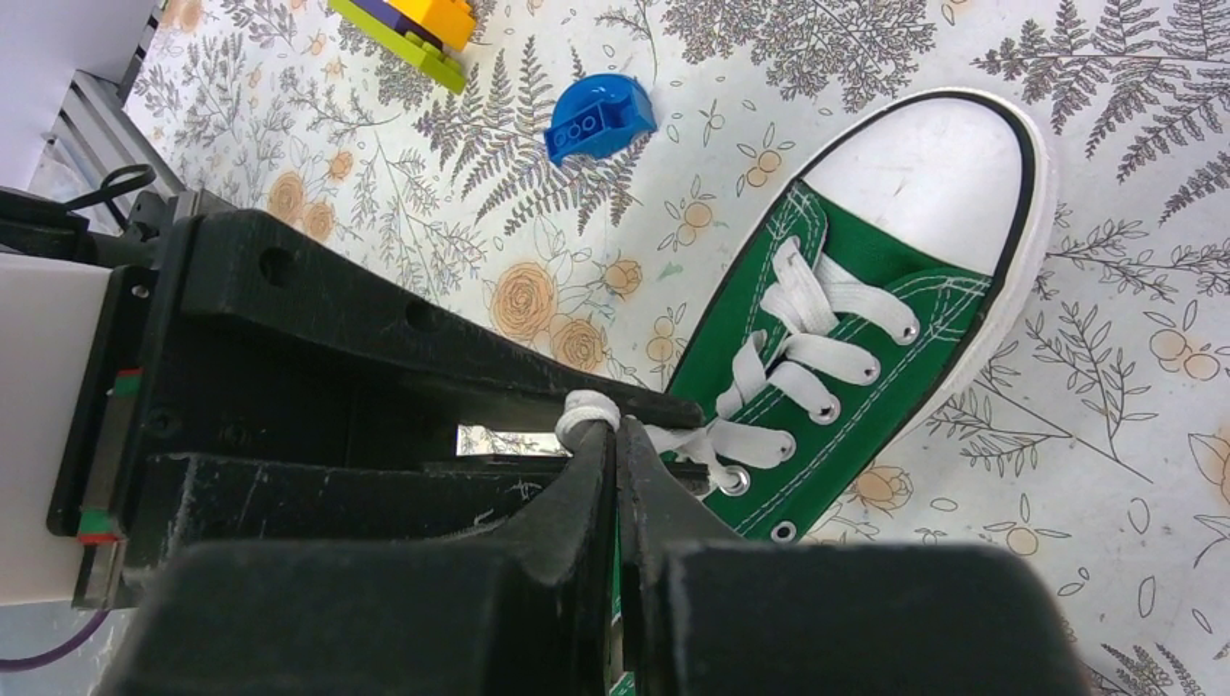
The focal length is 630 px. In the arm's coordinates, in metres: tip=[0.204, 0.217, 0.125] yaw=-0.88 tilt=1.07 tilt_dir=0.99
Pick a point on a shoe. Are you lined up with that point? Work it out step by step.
Shoe: at (869, 303)
Spot straight below the gripper: (763, 429)
Offset right in the picture ~ 0.050 m
Offset up in the picture ~ 0.038 m
Picture right, in the arm's axes = (cos(yaw), sin(yaw)) = (cos(-0.88), sin(-0.88)) = (0.637, -0.771)
Picture up, in the arm's axes = (-sin(yaw), cos(yaw)) = (0.771, 0.637)
Move = offset right * picture right + offset up * picture up = 0.050 * (0.637, -0.771) + 0.038 * (0.771, 0.637) = (0.061, -0.014) m
Target = tip + move = (0.204, 0.217) + (0.061, -0.014) = (0.265, 0.203) m
Distance to move = sqrt(0.061**2 + (-0.014)**2) = 0.063 m
Lined up (within 0.02 m)? 0.063 >= 0.02, so no
